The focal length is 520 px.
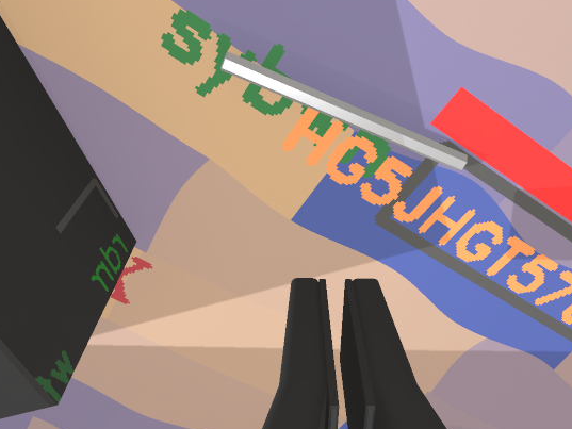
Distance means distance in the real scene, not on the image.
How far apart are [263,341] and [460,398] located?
7.6cm

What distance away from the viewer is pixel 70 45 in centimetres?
12.5

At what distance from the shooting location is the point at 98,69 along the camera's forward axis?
128mm

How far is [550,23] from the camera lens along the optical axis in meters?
0.12

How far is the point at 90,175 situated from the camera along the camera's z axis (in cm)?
13.9

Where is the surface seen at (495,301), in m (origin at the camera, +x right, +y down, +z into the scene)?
(0.066, 0.028, 0.163)

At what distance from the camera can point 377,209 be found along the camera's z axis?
5.77 inches

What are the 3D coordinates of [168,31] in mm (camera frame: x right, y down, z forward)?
(-28, -43, 123)

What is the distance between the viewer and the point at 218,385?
0.18 metres

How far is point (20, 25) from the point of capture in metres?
0.12

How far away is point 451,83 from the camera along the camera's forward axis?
0.419 ft

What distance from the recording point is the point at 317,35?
0.12 meters

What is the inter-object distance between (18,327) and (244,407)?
0.11 meters

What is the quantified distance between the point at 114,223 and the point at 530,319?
13.2cm

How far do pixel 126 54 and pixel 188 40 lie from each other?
1.6cm

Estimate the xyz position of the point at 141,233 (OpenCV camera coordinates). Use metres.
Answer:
(-0.042, 0.006, 0.153)

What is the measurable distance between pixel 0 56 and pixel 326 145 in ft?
0.26
